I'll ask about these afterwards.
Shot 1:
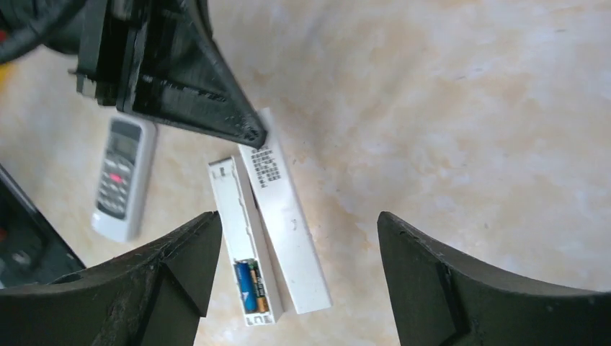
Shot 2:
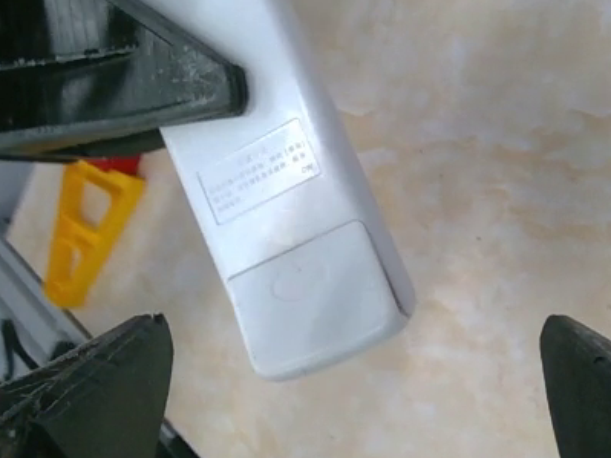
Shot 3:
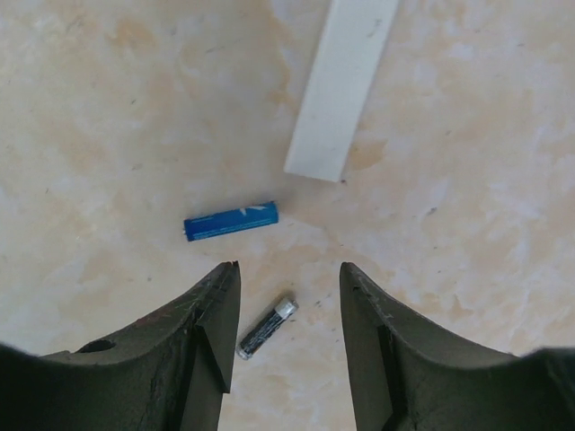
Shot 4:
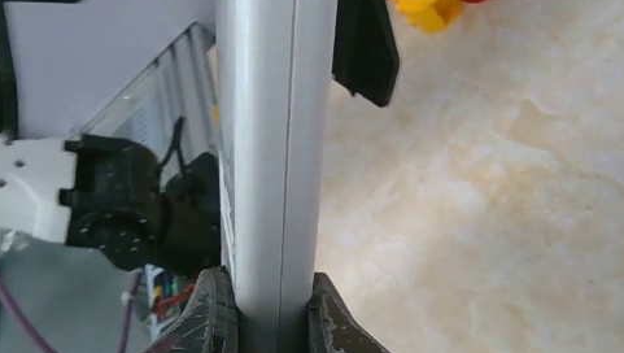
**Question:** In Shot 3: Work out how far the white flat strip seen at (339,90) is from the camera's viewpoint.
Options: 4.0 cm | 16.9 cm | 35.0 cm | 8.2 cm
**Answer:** 16.9 cm

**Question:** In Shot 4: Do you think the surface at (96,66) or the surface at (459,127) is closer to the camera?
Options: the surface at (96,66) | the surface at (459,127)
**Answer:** the surface at (459,127)

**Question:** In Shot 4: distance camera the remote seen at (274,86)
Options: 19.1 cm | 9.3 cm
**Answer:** 9.3 cm

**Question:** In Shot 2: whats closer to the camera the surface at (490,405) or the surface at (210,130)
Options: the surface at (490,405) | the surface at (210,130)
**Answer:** the surface at (210,130)

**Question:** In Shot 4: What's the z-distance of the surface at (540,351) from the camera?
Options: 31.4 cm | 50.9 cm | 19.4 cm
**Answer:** 31.4 cm

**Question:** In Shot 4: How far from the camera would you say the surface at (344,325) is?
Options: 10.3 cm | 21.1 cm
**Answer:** 10.3 cm

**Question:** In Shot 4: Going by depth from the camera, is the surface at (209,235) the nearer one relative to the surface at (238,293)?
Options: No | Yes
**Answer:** No

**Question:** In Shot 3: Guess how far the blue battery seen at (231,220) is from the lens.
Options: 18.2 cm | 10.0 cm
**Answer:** 18.2 cm

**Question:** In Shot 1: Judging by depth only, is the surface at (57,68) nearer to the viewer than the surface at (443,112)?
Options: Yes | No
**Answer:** No

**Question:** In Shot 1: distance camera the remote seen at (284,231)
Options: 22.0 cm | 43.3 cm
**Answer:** 22.0 cm

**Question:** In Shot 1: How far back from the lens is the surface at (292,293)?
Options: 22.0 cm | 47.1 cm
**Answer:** 22.0 cm

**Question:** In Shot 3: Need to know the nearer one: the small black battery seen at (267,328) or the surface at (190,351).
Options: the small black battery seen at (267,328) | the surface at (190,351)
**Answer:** the surface at (190,351)

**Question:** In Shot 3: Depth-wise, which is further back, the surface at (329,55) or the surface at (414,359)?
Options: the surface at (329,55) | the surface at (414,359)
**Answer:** the surface at (329,55)

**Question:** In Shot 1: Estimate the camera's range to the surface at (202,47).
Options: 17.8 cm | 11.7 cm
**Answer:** 17.8 cm

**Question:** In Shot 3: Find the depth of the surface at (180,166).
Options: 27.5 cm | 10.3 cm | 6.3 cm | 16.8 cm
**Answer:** 16.8 cm

